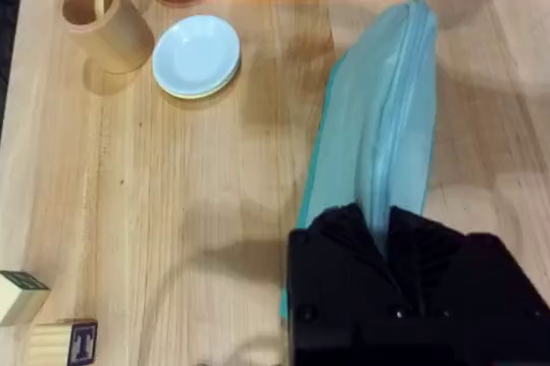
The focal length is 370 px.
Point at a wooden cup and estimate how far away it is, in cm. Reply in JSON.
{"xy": [113, 36], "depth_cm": 30.6}
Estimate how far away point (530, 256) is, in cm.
25.4
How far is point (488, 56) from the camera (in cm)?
30.0
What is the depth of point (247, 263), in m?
0.280
